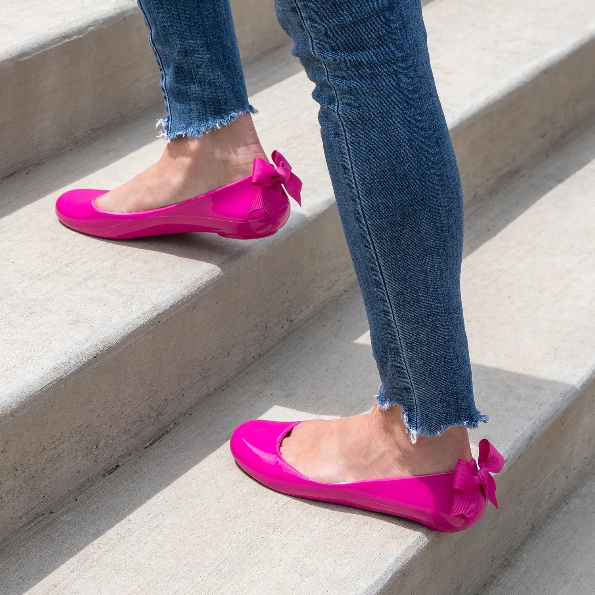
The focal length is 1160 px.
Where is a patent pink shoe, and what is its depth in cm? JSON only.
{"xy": [375, 496], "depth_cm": 109.7}
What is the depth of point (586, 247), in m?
1.52
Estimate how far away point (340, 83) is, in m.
0.90
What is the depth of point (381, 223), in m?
0.93
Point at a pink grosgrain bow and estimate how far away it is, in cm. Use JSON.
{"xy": [476, 480], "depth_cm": 104.3}
